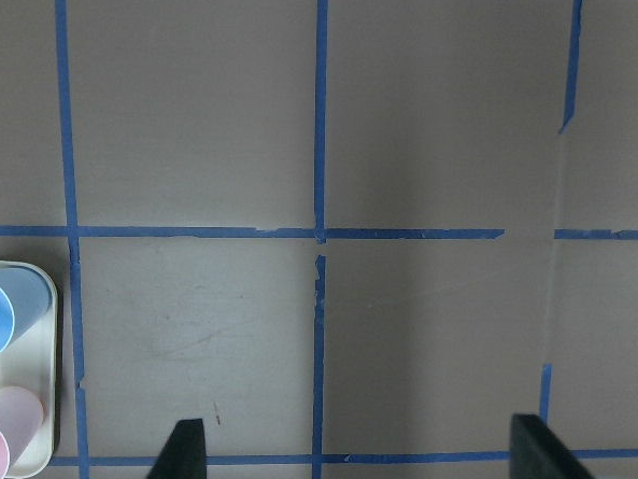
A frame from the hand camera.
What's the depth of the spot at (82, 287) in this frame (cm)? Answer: 48.9 centimeters
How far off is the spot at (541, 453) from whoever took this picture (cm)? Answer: 12.4 centimeters
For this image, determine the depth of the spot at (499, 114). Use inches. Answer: 19.3 inches
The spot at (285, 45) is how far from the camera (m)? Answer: 0.473 meters
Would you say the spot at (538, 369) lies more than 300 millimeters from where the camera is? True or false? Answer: true
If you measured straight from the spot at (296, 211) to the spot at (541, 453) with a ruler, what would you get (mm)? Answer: 384 millimeters
